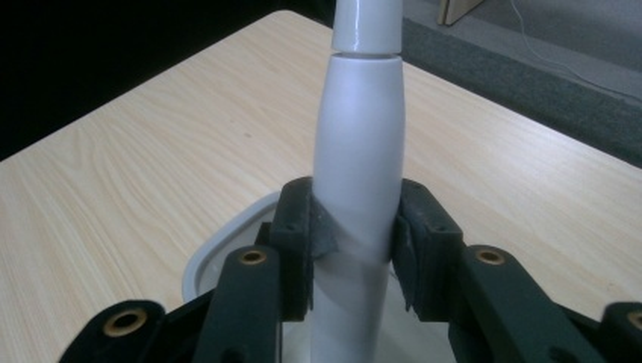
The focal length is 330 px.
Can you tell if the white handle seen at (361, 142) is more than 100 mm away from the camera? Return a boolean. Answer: false
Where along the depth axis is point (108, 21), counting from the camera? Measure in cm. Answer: Its depth is about 41.7 cm.
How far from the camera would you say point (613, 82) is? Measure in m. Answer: Depth: 1.250 m.
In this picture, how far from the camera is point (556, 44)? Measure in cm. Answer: It's roughly 139.8 cm from the lens.
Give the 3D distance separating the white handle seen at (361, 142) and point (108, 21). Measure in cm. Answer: 47.9 cm or so.
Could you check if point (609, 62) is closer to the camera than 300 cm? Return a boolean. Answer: true
